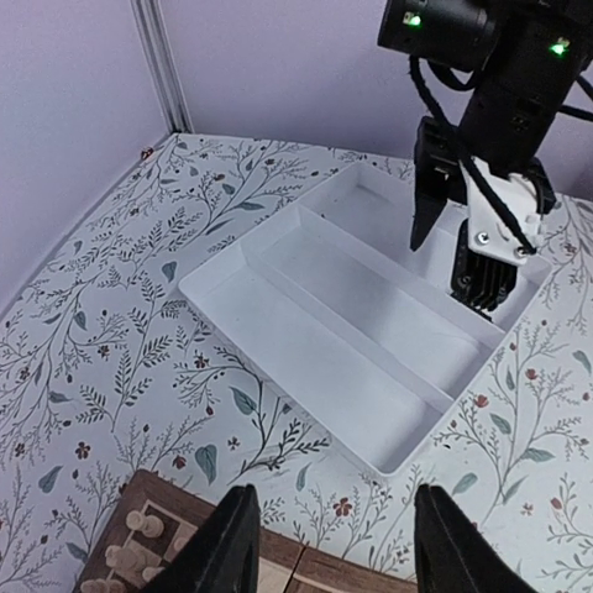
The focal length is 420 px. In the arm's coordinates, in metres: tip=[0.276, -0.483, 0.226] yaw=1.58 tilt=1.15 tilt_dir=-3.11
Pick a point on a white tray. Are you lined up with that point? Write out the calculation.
White tray: at (376, 370)
Going straight down, the gripper lands at: (350, 559)
Gap right in the picture ≈ 0.024 m
Gap up in the picture ≈ 0.155 m
Picture right, in the arm's axes = (cos(yaw), sin(yaw)) = (cos(1.58), sin(1.58)) = (-0.009, 1.000)
Picture up, in the arm's axes = (-sin(yaw), cos(yaw)) = (-1.000, -0.009)
Move = gap right · picture right + gap up · picture up = 0.024 · (-0.009, 1.000) + 0.155 · (-1.000, -0.009) = (-0.155, 0.023) m
New position = tip + move = (0.276, -0.483) + (-0.155, 0.023) = (0.121, -0.460) m
Length of the move = √((-0.155)² + 0.023²) = 0.157 m
Lined up (within 0.02 m)? 0.157 ≥ 0.02, so no
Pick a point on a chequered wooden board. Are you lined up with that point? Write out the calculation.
Chequered wooden board: at (293, 567)
Going straight down, the gripper lands at: (350, 559)
Gap right in the picture ≈ -0.037 m
Gap up in the picture ≈ -0.008 m
Picture right, in the arm's axes = (cos(yaw), sin(yaw)) = (cos(1.58), sin(1.58)) = (-0.009, 1.000)
Picture up, in the arm's axes = (-sin(yaw), cos(yaw)) = (-1.000, -0.009)
Move = gap right · picture right + gap up · picture up = -0.037 · (-0.009, 1.000) + (-0.008) · (-1.000, -0.009) = (0.008, -0.037) m
New position = tip + move = (0.276, -0.483) + (0.008, -0.037) = (0.284, -0.520) m
Length of the move = √(0.008² + (-0.037)²) = 0.038 m
Lined up (within 0.02 m)? 0.038 ≥ 0.02, so no
